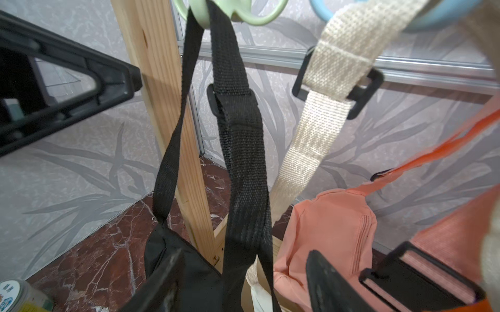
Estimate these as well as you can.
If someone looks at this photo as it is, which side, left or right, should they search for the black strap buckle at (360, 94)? Right.
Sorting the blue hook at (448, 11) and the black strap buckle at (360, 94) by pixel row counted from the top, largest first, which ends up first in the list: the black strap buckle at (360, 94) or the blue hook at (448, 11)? The black strap buckle.
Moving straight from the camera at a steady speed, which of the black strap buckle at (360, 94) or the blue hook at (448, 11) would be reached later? The black strap buckle.
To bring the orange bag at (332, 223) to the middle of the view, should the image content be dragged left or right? Left.
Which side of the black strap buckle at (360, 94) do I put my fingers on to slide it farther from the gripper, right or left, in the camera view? Left.
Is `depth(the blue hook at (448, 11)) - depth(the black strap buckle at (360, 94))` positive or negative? Negative.
